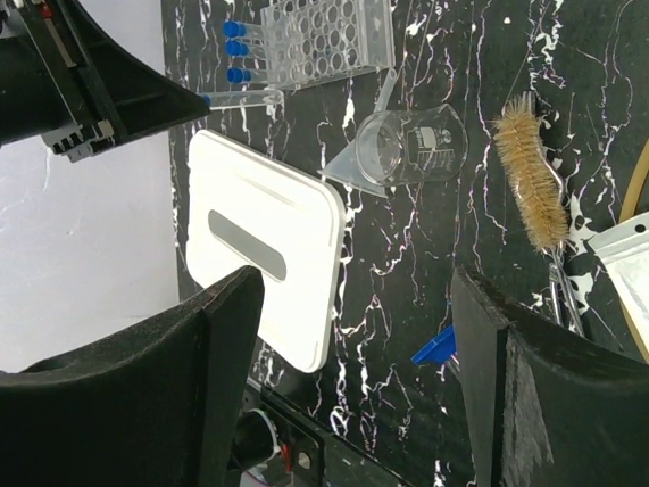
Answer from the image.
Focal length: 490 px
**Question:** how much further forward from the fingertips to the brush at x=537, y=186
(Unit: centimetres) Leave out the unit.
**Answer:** 12.7

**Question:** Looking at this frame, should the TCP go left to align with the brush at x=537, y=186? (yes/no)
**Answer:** No.

